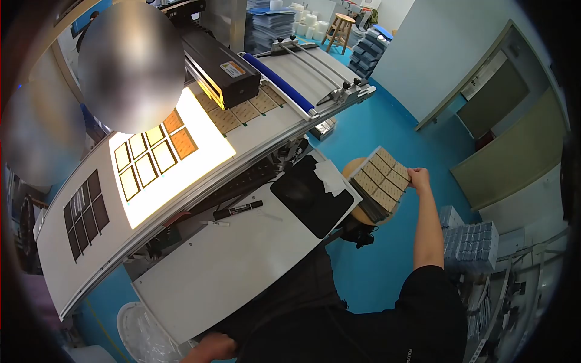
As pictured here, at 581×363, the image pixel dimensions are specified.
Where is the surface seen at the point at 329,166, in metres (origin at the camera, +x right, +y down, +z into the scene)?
(0.114, -0.044, 0.602)

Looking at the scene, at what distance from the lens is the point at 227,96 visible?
30.6 centimetres

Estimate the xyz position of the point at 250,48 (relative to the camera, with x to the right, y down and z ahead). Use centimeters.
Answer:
(-43.4, -128.2, 144.8)

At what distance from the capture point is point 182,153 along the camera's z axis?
35.9 centimetres

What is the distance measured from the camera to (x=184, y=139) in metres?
0.37

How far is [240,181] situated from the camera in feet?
1.68

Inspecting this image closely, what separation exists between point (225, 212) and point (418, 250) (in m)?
0.54

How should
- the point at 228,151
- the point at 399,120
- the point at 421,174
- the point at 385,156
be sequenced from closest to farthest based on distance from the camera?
the point at 228,151, the point at 421,174, the point at 385,156, the point at 399,120

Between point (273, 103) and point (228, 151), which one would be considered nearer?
point (228, 151)

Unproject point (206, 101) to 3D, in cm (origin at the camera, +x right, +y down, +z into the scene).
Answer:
(-23.7, -20.8, 42.7)

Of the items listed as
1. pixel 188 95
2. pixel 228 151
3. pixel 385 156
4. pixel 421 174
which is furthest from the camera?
pixel 385 156

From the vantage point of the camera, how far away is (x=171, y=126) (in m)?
0.38

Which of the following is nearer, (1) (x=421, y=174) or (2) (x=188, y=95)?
(2) (x=188, y=95)

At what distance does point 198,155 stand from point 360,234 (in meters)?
0.83

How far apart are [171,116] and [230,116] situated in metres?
0.17

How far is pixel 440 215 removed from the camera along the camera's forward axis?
1.52 metres

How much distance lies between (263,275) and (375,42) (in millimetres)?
2656

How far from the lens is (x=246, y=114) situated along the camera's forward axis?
43.2cm

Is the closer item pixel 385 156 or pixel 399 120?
pixel 385 156

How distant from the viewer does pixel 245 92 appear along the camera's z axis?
1.081 feet

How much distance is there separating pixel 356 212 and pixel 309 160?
25.4 centimetres

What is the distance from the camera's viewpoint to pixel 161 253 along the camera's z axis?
0.42 metres

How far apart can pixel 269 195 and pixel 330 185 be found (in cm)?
19.3
